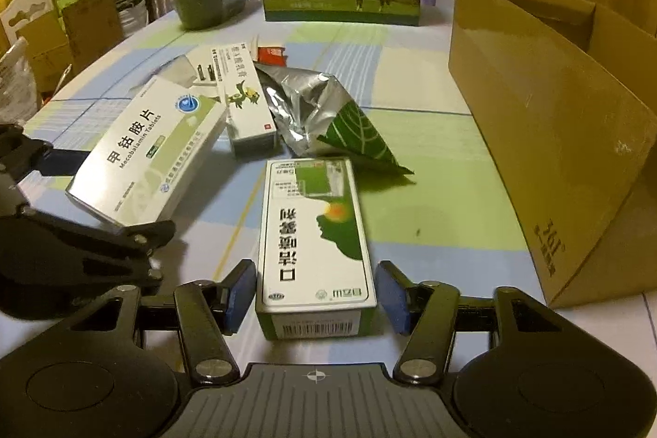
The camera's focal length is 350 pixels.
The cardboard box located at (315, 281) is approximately 4.9 centimeters in width.
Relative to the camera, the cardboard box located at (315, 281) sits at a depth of 14.8 centimeters.
